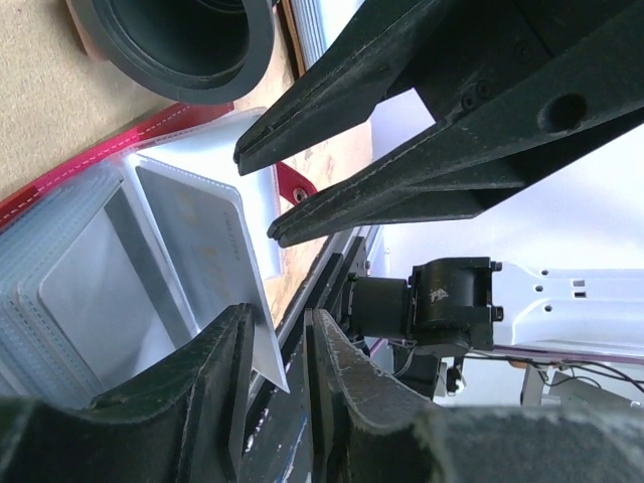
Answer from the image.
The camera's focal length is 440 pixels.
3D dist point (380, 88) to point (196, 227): 7.3 cm
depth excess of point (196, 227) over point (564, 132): 3.1 cm
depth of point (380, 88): 13.7 cm
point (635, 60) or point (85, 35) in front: point (635, 60)
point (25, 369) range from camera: 10.0 cm
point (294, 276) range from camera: 34.1 cm
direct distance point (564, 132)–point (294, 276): 25.6 cm
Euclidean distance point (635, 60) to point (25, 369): 15.2 cm
